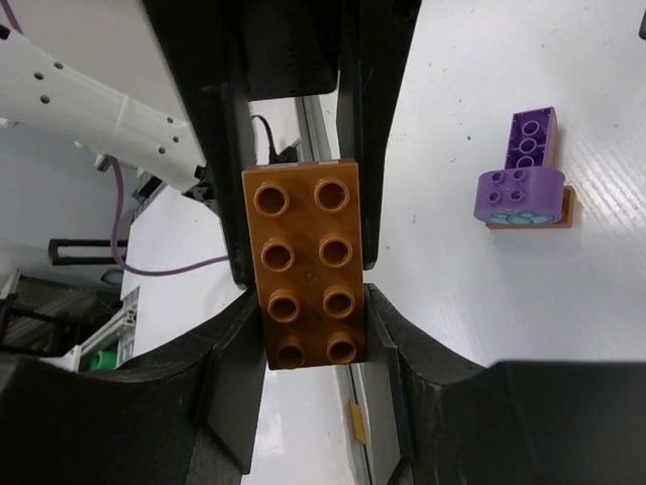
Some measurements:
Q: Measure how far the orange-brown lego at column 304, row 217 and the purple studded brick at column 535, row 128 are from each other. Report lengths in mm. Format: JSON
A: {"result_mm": 288}
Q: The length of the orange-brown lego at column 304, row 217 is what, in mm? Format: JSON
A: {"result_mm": 63}
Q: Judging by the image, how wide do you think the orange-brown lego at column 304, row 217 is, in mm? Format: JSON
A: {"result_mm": 31}
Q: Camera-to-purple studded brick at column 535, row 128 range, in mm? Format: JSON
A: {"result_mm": 324}
